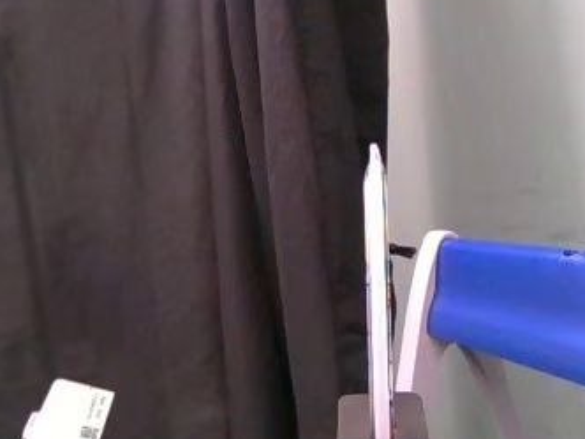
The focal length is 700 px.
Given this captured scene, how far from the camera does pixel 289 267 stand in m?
0.894

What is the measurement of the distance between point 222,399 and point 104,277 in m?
0.265

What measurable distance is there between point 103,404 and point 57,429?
2.1 centimetres

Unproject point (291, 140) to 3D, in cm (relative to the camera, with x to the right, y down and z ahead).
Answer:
(0.0, -10.2, 88.6)

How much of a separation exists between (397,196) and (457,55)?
348 mm

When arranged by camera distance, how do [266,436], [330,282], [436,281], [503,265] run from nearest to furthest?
[503,265] → [436,281] → [330,282] → [266,436]

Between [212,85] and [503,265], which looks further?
[212,85]

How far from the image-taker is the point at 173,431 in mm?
1119

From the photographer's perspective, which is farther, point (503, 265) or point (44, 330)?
point (44, 330)

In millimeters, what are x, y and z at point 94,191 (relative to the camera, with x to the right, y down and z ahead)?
(-312, -46, 1118)

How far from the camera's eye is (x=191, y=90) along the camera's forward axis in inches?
42.93

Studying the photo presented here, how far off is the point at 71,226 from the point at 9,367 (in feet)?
0.762

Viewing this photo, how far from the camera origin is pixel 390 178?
1.386 metres

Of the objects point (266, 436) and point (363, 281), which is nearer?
point (363, 281)

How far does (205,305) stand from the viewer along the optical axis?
3.585 ft

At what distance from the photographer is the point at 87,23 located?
3.634 ft

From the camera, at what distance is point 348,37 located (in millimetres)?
1174

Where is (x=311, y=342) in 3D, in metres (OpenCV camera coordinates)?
(0.024, 0.154, 0.890)

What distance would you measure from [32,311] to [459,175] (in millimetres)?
716

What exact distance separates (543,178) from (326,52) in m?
0.352

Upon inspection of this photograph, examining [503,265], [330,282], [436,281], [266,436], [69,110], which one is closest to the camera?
[503,265]

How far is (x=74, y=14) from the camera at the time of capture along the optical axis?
1104mm

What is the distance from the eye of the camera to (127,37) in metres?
1.117
